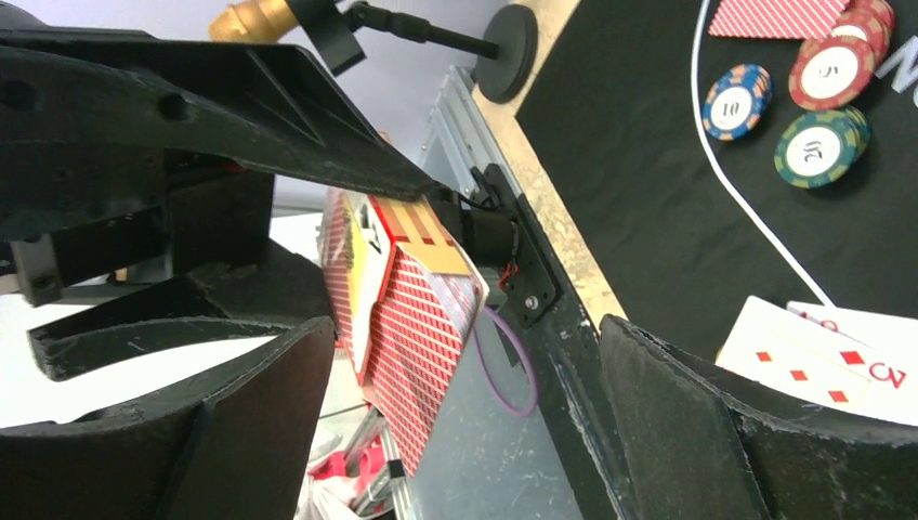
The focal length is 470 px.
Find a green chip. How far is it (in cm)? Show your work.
Position in the image: (817, 145)
Opposite edges: (816, 112), (816, 186)
Size in pixels = 186 - 112 = 74 px
Real size ≈ 4.2 cm
Distance from the camera = focal length × real size / size in pixels = 470 × 4.2 / 74 = 26.7 cm
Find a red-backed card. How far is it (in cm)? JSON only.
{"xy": [801, 27], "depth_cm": 27.4}
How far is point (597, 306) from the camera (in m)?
0.427
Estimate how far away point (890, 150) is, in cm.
24.6
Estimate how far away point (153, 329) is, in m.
0.174
